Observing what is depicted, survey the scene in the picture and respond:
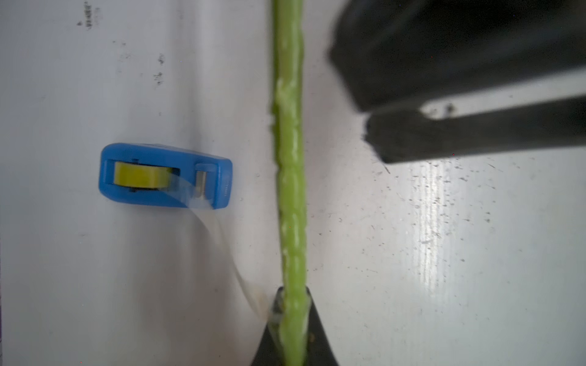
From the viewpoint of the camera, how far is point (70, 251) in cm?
26.6

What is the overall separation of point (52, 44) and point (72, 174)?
0.16 metres

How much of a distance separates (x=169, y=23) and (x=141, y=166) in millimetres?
166

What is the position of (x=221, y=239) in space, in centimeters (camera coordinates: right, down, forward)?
(-8.0, 6.5, 23.5)

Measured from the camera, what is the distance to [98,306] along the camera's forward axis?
0.860 feet

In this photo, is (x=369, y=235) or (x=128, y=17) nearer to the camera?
(x=369, y=235)

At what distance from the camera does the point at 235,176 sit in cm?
23.1

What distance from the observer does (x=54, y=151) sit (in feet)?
0.87

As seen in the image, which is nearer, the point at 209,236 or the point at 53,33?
the point at 209,236

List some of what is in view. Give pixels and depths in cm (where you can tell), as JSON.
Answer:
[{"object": "blue dispenser", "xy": [140, 197], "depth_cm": 19.7}, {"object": "clear strip", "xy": [223, 245]}, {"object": "stems", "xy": [290, 190]}]

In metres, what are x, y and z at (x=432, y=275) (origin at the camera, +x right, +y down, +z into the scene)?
(0.140, 0.090, 0.205)

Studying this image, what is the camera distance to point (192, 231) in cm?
24.0

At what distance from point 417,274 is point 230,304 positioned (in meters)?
0.20

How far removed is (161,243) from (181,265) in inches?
1.35

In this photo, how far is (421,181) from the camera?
20.4 centimetres

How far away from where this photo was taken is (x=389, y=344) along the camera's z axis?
0.21m

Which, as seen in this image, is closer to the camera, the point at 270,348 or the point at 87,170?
the point at 270,348

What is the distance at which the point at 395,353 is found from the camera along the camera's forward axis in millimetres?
212
